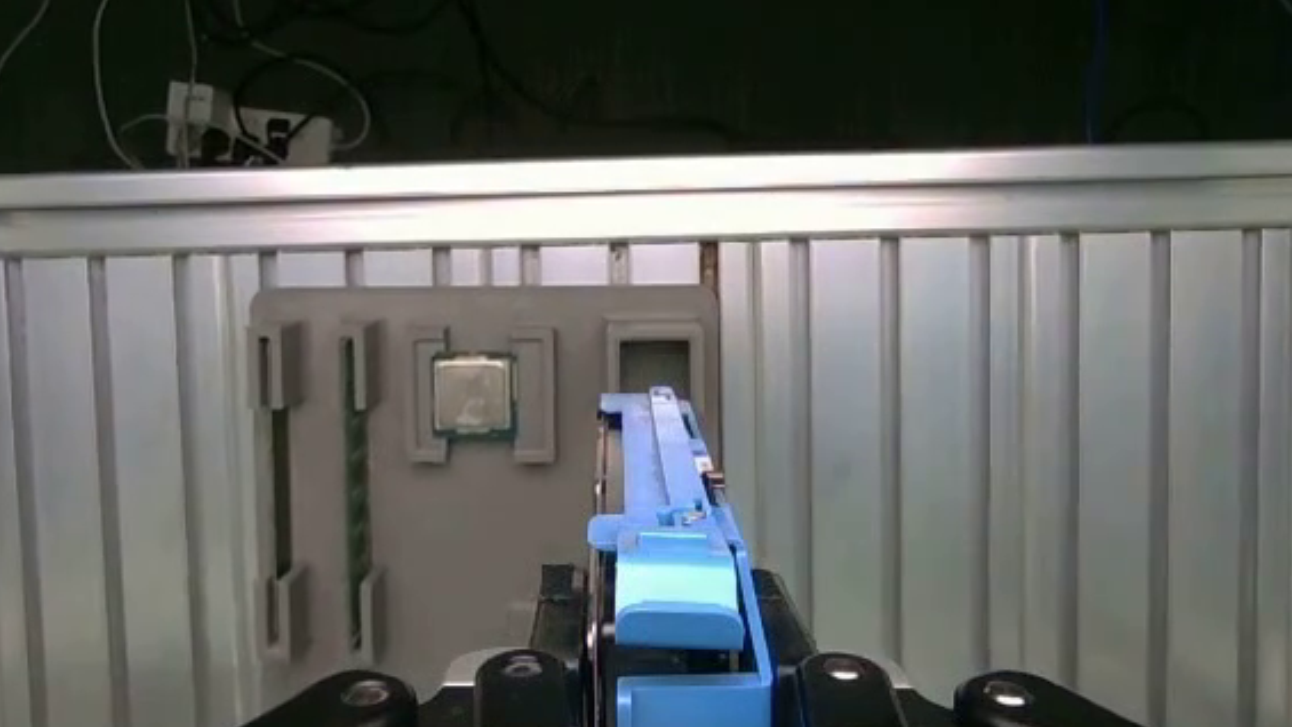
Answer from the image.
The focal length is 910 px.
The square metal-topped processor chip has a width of 33 mm.
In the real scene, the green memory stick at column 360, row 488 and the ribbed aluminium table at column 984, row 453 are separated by 278 mm, point to point.
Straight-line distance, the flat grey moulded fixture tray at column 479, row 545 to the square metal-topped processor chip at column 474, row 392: 72 mm.
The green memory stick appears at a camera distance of 396 mm.
